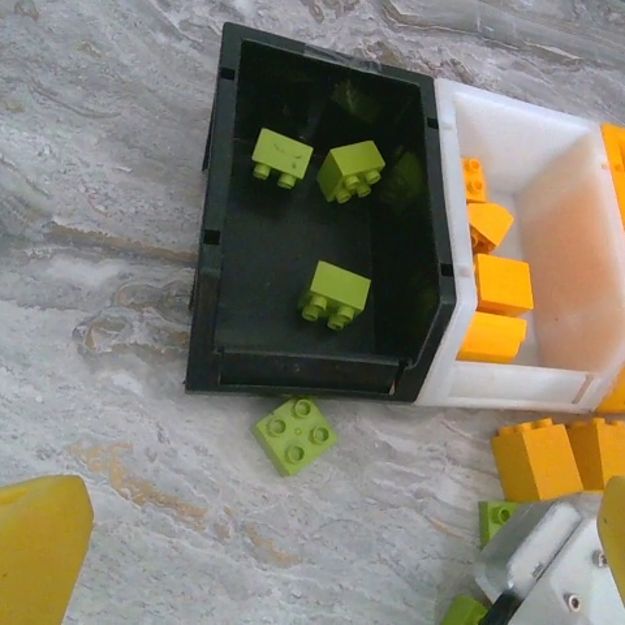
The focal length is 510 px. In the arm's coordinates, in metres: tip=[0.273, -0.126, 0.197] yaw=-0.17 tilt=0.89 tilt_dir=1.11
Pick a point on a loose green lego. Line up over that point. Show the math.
Loose green lego: pixel (294, 434)
Where the gripper would land: (219, 518)
Error right in the picture ≈ 0.031 m
Error up in the picture ≈ 0.040 m
Picture right, in the arm's axes = (cos(yaw), sin(yaw)) = (cos(-0.17), sin(-0.17)) = (0.986, -0.169)
Picture up, in the arm's axes = (-sin(yaw), cos(yaw)) = (0.169, 0.986)
Move = error right · picture right + error up · picture up = 0.031 · (0.986, -0.169) + 0.040 · (0.169, 0.986) = (0.037, 0.034) m
Target = tip + move = (0.273, -0.126) + (0.037, 0.034) = (0.310, -0.092) m
Distance to move = √(0.037² + 0.034²) = 0.050 m
Lined up before moving (within 0.02 m)? 0.050 ≥ 0.02, so no
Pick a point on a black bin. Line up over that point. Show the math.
Black bin: pixel (207, 261)
Where the gripper would land: (219, 518)
Error right in the picture ≈ -0.024 m
Error up in the picture ≈ 0.097 m
Picture right, in the arm's axes = (cos(yaw), sin(yaw)) = (cos(-0.17), sin(-0.17)) = (0.986, -0.169)
Picture up, in the arm's axes = (-sin(yaw), cos(yaw)) = (0.169, 0.986)
Move = error right · picture right + error up · picture up = -0.024 · (0.986, -0.169) + 0.097 · (0.169, 0.986) = (-0.007, 0.100) m
Target = tip + move = (0.273, -0.126) + (-0.007, 0.100) = (0.266, -0.026) m
Distance to move = √((-0.007)² + 0.100²) = 0.100 m
Lined up before moving (within 0.02 m)? 0.100 ≥ 0.02, so no
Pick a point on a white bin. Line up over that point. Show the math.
White bin: pixel (565, 222)
Where the gripper would land: (219, 518)
Error right in the picture ≈ 0.203 m
Error up in the picture ≈ 0.183 m
Picture right, in the arm's axes = (cos(yaw), sin(yaw)) = (cos(-0.17), sin(-0.17)) = (0.986, -0.169)
Picture up, in the arm's axes = (-sin(yaw), cos(yaw)) = (0.169, 0.986)
Move = error right · picture right + error up · picture up = 0.203 · (0.986, -0.169) + 0.183 · (0.169, 0.986) = (0.231, 0.146) m
Target = tip + move = (0.273, -0.126) + (0.231, 0.146) = (0.504, 0.020) m
Distance to move = √(0.231² + 0.146²) = 0.273 m
Lined up before moving (within 0.02 m)? 0.273 ≥ 0.02, so no
